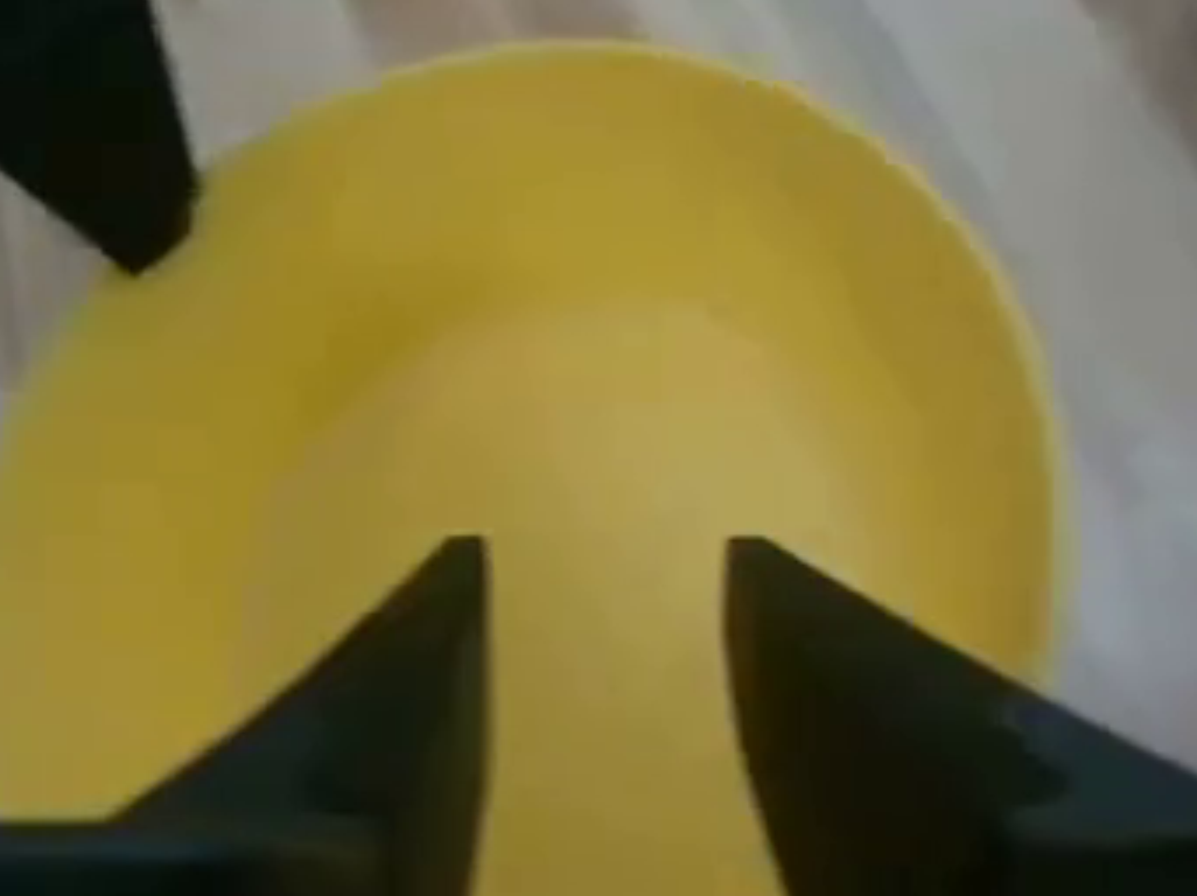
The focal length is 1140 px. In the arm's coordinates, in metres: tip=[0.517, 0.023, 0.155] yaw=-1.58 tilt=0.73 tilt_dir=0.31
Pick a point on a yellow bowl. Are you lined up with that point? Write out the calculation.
Yellow bowl: pixel (568, 309)
Spot straight below the gripper: (658, 618)
Offset right in the image ≈ -0.010 m
Offset up in the image ≈ 0.043 m
Image right, in the arm's axes = (cos(yaw), sin(yaw)) = (cos(-1.58), sin(-1.58)) = (-0.009, -1.000)
Image up, in the arm's axes = (-sin(yaw), cos(yaw)) = (1.000, -0.009)
Move = offset right * image right + offset up * image up = -0.010 * (-0.009, -1.000) + 0.043 * (1.000, -0.009) = (0.043, 0.010) m
Goal = tip + move = (0.517, 0.023) + (0.043, 0.010) = (0.560, 0.033) m
Length of the move = sqrt(0.043^2 + 0.010^2) = 0.044 m
Lined up (within 0.02 m)? 0.044 >= 0.02, so no
